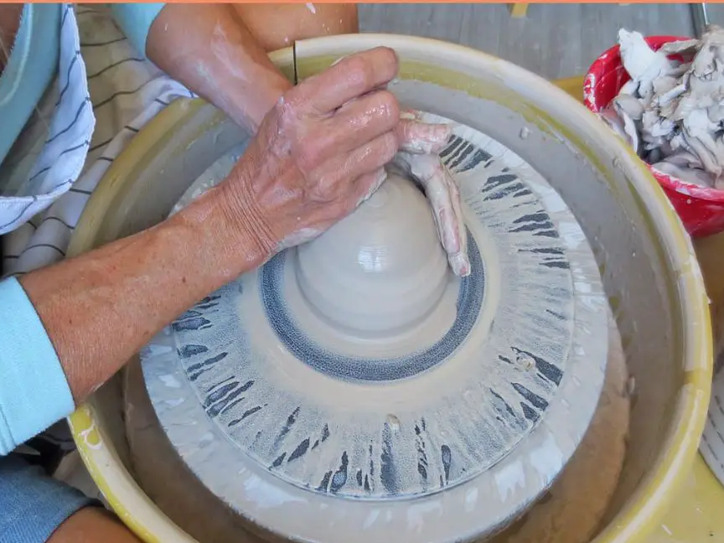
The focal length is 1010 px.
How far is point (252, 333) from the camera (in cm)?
74.2
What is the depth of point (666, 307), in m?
0.758
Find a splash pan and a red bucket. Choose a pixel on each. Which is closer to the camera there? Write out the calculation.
Splash pan: pixel (421, 344), depth ≈ 73.1 cm
Red bucket: pixel (679, 192), depth ≈ 84.7 cm
Comparison: 73.1 < 84.7
Answer: splash pan
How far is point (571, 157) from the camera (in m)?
0.848
